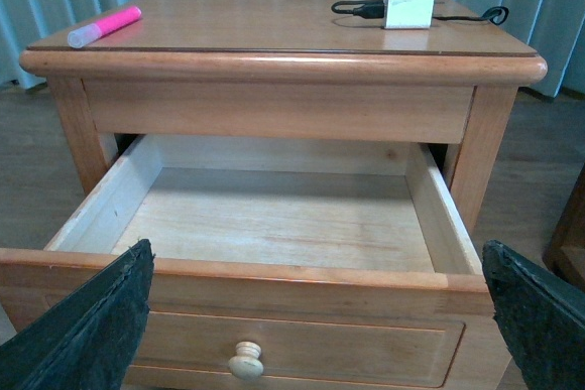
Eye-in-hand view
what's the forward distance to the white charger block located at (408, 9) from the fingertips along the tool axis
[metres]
0.358 metres.
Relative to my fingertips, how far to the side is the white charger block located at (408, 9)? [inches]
Right by 4.9 inches.
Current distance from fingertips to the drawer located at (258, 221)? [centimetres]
35.6 centimetres.
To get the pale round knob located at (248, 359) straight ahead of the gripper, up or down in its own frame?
Down.
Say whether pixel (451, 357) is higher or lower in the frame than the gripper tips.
Lower.
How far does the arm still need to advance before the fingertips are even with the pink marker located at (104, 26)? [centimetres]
35.5 centimetres.
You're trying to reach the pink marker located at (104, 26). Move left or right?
Left.
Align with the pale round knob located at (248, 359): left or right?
Left.
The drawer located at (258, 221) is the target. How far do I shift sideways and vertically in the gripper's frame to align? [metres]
Left by 0.031 metres / down by 0.216 metres.
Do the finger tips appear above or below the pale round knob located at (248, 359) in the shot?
Above.
